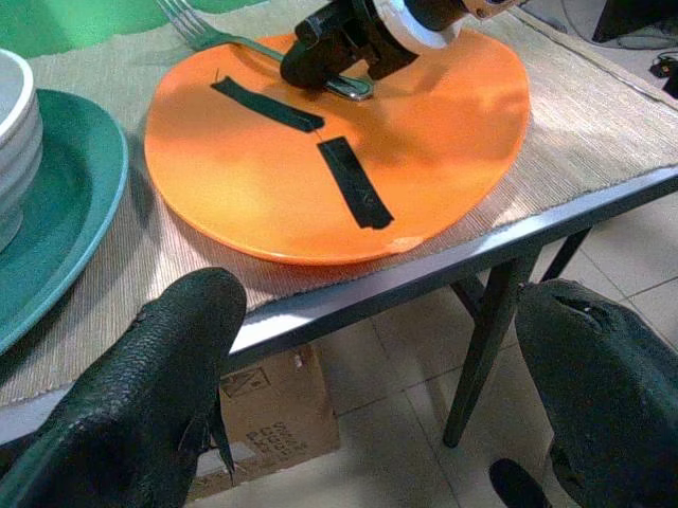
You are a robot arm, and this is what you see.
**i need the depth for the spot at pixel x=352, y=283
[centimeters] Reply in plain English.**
The spot at pixel x=352, y=283 has a depth from the camera of 19.8cm.

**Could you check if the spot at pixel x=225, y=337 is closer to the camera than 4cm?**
nope

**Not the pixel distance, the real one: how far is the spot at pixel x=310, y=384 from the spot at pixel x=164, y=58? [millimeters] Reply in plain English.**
The actual distance between the spot at pixel x=310, y=384 and the spot at pixel x=164, y=58 is close to 425mm.

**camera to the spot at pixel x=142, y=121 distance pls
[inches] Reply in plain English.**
Along the camera's viewing axis, the spot at pixel x=142, y=121 is 11.1in out.

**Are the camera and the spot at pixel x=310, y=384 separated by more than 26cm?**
yep

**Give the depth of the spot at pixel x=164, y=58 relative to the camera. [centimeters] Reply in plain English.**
The spot at pixel x=164, y=58 appears at a camera distance of 33.3cm.

